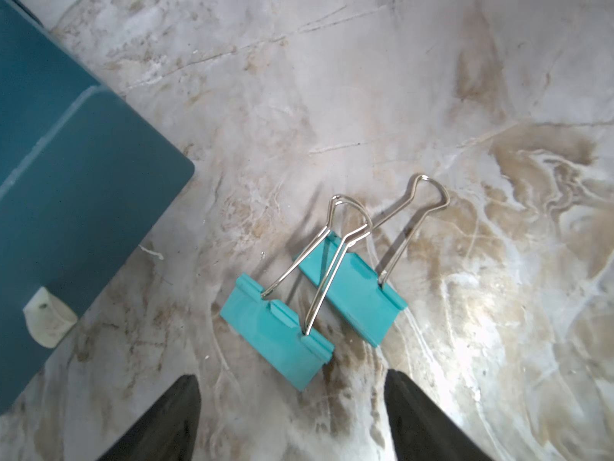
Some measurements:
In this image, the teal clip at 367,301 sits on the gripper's right.
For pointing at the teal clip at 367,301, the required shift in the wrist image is up.
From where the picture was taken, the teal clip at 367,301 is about 0.114 m away.
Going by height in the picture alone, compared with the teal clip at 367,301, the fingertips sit lower.
